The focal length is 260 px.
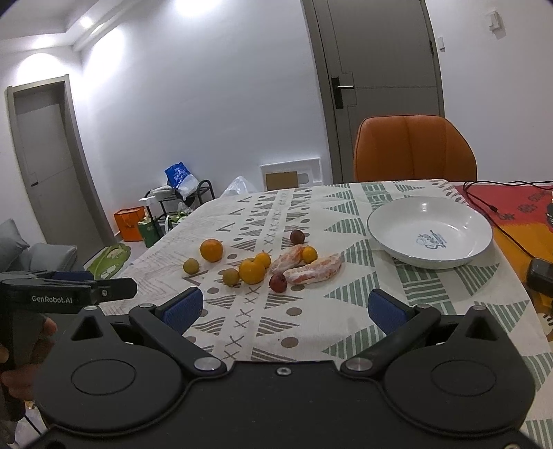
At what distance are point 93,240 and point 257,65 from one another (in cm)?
243.2

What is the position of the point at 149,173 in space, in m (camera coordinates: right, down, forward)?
(-1.281, -0.518, 2.191)

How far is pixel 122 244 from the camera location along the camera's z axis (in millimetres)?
2446

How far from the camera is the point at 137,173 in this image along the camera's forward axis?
7.264ft

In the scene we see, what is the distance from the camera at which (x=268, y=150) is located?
1.89 metres

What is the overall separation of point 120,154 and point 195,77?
3.730 feet

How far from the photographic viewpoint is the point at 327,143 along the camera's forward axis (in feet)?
5.81

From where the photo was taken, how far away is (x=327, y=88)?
62.56 inches

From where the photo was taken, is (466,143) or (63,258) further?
(63,258)

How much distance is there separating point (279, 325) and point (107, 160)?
2823 mm

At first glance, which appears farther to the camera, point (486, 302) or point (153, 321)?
point (486, 302)

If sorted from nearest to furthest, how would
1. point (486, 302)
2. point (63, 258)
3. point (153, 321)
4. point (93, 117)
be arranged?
point (153, 321) < point (486, 302) < point (63, 258) < point (93, 117)

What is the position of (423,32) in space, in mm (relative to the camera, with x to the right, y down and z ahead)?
(982, -1373, 1213)

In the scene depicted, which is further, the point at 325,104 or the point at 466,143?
the point at 325,104

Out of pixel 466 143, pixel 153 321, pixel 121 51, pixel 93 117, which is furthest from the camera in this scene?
pixel 93 117

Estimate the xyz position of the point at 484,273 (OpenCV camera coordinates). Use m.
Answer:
(0.278, 0.062, 0.274)

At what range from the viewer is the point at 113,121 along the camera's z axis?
199.6 centimetres

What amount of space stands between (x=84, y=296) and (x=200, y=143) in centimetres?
204.5

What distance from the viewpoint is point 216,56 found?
63.03 inches

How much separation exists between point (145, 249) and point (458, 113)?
2.80 metres

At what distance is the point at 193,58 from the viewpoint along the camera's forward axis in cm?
162.7

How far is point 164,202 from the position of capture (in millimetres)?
2253

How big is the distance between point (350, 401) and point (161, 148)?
2.41 m
